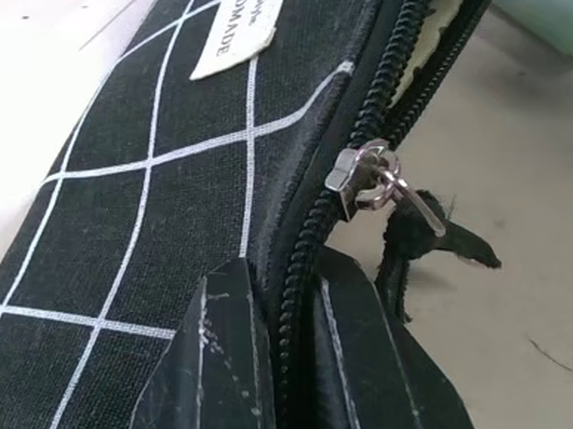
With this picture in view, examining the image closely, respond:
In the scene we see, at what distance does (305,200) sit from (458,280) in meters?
0.074

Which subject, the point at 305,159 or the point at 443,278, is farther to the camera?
the point at 443,278

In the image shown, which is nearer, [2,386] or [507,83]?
[2,386]

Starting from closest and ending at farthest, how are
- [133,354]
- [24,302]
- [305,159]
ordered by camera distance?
[305,159], [133,354], [24,302]

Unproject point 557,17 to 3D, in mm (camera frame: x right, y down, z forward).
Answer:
(83, -61, 191)

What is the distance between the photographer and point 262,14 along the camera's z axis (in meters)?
0.139

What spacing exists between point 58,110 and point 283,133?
5.15 inches

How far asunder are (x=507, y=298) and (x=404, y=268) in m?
0.026

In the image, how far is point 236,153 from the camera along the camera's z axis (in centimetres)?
11.8

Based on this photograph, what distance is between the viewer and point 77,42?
230 millimetres

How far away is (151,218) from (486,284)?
7.9 centimetres

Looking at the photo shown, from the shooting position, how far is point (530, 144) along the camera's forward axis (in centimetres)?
16.8

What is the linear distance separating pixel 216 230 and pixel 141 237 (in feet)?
0.081

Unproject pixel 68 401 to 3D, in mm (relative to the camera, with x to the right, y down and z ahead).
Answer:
(-44, 38, 113)

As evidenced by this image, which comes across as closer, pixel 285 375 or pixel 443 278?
pixel 285 375

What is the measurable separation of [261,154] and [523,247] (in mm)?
75

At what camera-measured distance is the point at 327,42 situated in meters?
0.107

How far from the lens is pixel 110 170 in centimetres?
15.2

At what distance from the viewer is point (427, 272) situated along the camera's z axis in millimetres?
145

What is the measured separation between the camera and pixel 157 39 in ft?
0.598

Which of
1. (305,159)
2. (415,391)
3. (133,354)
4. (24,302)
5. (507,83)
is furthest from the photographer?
(507,83)

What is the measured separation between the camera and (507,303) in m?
0.139

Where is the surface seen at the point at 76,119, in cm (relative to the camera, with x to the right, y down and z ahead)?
(-7.4, -3.4, 20.1)
